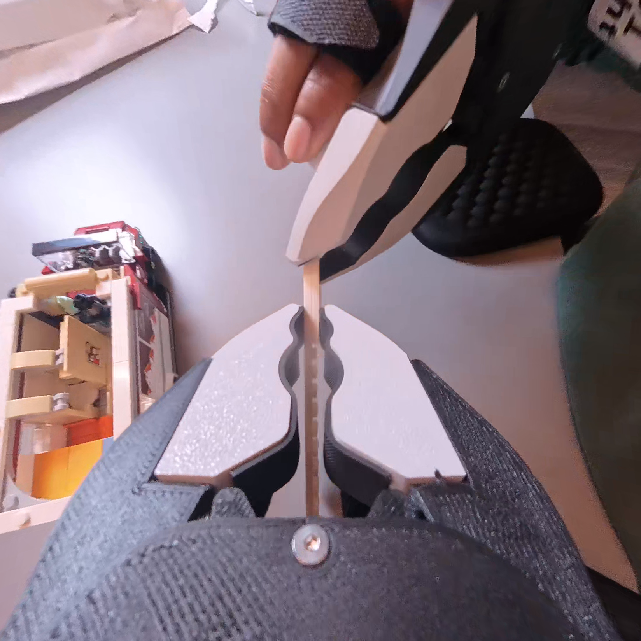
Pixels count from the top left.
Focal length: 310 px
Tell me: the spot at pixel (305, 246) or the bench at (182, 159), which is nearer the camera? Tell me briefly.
Going with the spot at pixel (305, 246).
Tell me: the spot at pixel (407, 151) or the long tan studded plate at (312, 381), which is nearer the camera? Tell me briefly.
Going with the spot at pixel (407, 151).
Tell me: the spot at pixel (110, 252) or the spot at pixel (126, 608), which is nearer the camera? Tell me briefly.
Going with the spot at pixel (126, 608).
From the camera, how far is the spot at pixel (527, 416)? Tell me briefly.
It's 22.2 centimetres away.
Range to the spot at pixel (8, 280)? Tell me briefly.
Maybe 23.8 centimetres.
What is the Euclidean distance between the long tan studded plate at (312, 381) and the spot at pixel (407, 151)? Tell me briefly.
I'd say 9.6 centimetres.
